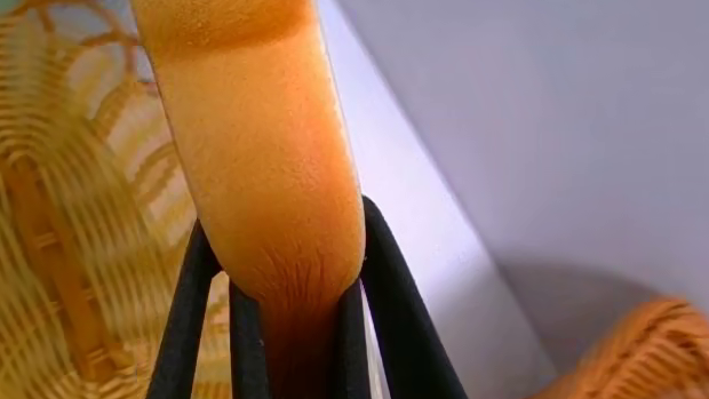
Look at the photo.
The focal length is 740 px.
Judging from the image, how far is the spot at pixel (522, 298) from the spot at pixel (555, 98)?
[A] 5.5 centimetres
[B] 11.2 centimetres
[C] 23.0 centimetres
B
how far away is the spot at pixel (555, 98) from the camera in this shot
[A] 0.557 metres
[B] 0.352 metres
B
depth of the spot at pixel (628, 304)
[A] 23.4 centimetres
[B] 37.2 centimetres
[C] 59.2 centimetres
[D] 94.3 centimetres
B
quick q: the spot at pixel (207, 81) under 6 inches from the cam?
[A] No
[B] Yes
B
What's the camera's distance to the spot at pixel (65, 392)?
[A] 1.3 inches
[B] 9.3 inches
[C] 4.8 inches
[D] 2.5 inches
B
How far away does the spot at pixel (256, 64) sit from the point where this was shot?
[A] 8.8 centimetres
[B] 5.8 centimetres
A
